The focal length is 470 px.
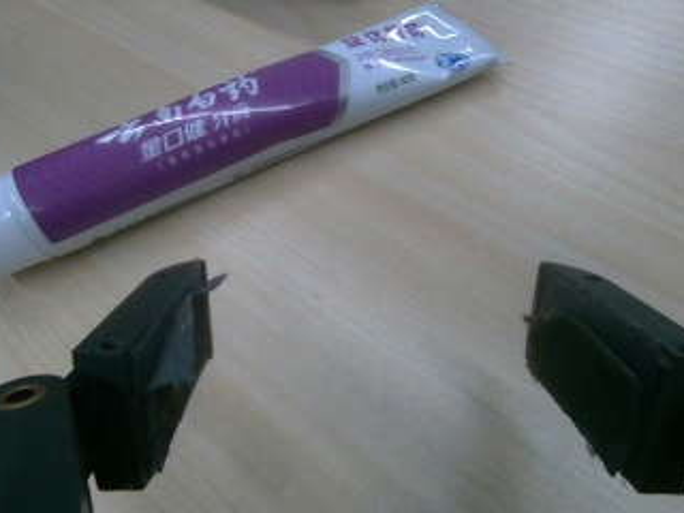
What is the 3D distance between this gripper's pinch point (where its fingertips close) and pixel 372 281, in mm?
31

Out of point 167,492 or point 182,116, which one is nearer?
point 167,492

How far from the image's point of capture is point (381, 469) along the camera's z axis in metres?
0.116

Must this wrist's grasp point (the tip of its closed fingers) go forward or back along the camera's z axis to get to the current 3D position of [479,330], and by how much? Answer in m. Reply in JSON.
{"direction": "forward", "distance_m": 0.020}

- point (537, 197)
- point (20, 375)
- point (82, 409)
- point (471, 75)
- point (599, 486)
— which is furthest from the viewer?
point (471, 75)

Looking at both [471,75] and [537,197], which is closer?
[537,197]

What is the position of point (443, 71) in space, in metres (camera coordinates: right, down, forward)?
(0.038, -0.069, 0.174)

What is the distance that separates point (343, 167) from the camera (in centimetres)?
16.8

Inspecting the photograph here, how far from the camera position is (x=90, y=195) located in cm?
13.6

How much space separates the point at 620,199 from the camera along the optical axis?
0.153m

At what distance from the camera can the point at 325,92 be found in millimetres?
158

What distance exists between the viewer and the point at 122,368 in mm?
62

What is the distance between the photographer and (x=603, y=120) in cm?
17.2

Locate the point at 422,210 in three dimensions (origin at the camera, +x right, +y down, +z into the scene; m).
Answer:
(0.027, -0.015, 0.156)

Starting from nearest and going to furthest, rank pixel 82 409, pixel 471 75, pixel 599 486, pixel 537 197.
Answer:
1. pixel 82 409
2. pixel 599 486
3. pixel 537 197
4. pixel 471 75

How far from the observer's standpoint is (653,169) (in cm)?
15.9

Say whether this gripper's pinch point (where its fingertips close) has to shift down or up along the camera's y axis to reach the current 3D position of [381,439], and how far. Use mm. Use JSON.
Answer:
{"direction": "down", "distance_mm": 40}

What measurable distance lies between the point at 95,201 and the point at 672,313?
6.69 inches

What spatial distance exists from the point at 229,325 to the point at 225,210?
44 mm

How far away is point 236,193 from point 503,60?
0.115 meters

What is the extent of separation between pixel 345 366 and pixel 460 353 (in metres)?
0.032

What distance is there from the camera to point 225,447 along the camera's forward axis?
120 mm

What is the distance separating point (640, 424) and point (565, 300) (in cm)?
2.5

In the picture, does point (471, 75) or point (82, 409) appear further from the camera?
point (471, 75)

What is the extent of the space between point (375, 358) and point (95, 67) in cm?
18.6

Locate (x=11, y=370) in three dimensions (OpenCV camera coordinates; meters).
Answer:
(-0.098, 0.034, 0.134)

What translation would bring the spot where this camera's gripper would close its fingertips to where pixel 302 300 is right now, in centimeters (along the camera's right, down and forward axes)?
(-1.7, 0.7, 2.8)
